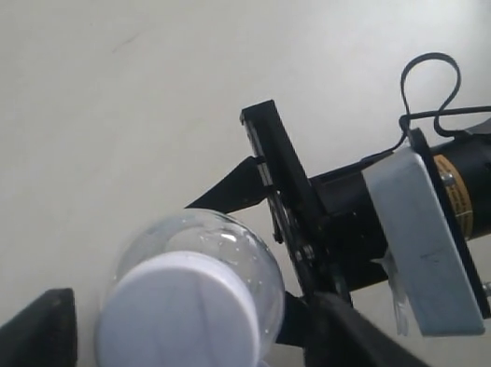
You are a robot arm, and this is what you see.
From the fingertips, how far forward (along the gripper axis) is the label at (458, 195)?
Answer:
105 mm.
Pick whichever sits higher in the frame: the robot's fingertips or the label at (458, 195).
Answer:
The label at (458, 195).
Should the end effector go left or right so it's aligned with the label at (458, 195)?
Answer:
Right.
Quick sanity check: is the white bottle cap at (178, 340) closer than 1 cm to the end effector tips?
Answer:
No.
